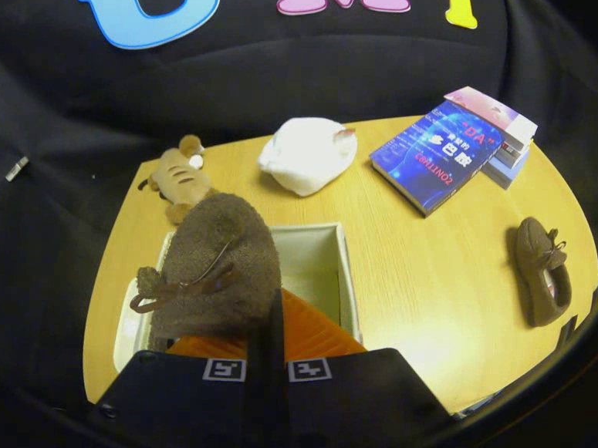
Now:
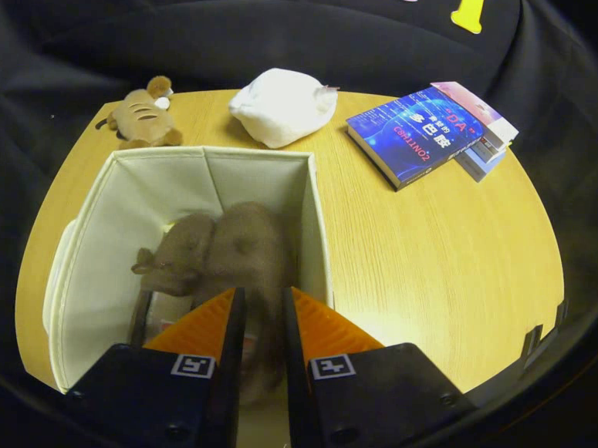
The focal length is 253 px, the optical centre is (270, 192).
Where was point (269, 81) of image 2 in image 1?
[290, 134]
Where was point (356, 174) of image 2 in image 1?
[385, 207]
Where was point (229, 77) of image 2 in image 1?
[253, 125]
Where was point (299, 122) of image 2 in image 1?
[323, 172]
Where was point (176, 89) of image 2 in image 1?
[206, 144]
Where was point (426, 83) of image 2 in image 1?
[440, 97]
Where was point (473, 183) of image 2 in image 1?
[501, 192]
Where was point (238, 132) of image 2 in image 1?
[270, 182]
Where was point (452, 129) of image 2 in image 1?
[471, 143]
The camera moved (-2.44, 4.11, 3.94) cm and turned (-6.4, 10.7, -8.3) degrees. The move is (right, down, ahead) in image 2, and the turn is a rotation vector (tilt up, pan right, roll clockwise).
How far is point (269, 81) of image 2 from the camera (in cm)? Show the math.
Same point in image 1: (290, 134)
Lens distortion: too large to triangulate
Estimated depth ≈ 36.4 cm
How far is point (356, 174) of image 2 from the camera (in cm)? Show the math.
Same point in image 1: (385, 207)
Lens distortion: too large to triangulate
Estimated depth ≈ 41.2 cm
